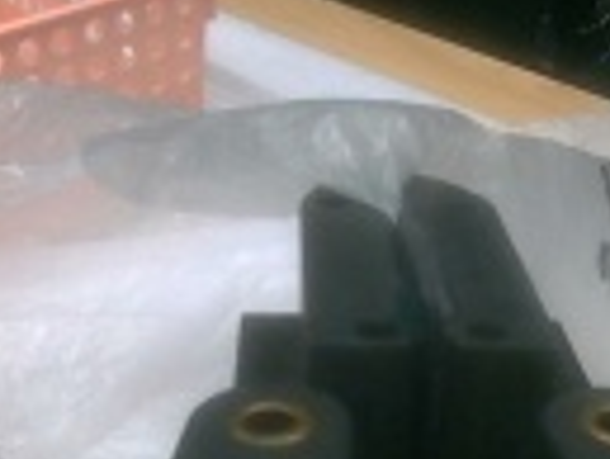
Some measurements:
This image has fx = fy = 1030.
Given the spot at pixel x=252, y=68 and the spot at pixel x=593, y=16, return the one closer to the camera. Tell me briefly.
The spot at pixel x=252, y=68, it seems.
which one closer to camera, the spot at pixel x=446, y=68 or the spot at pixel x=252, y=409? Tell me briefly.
Closer: the spot at pixel x=252, y=409
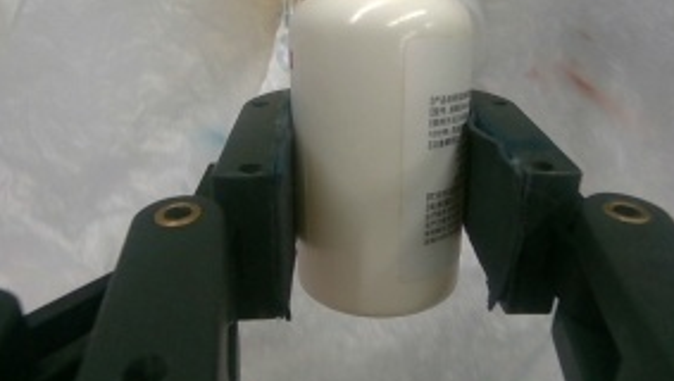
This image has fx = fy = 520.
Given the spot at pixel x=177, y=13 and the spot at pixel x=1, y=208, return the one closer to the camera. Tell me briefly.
The spot at pixel x=1, y=208, it seems.
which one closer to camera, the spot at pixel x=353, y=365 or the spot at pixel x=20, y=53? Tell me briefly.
Closer: the spot at pixel x=353, y=365
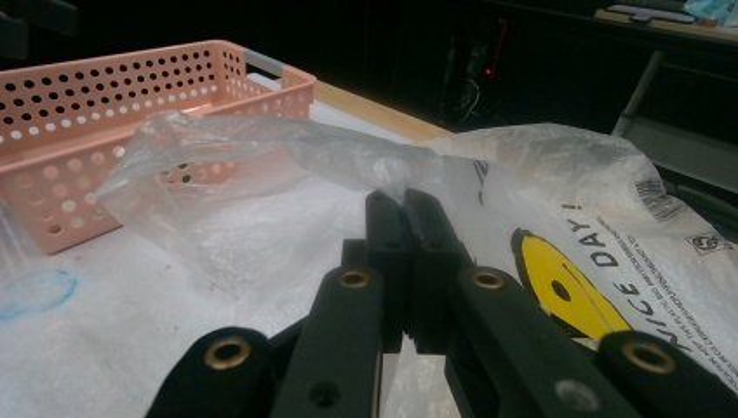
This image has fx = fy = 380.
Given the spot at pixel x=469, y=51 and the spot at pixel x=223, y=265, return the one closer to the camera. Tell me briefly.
The spot at pixel x=223, y=265, it seems.
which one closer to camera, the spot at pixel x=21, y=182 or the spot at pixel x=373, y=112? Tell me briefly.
Closer: the spot at pixel x=21, y=182
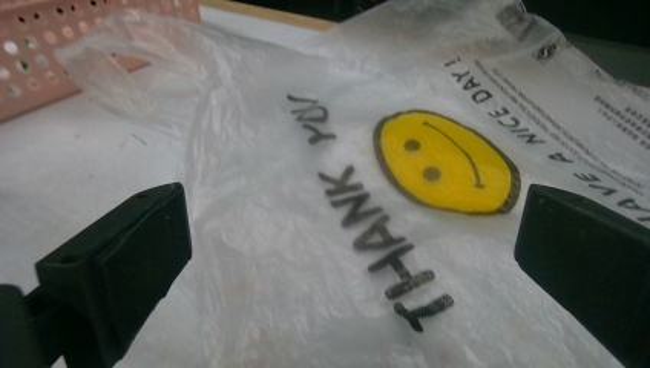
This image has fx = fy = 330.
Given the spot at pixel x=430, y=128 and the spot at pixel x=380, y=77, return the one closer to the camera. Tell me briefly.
The spot at pixel x=430, y=128, it seems.
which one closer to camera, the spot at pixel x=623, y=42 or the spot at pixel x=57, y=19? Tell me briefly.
Closer: the spot at pixel x=57, y=19
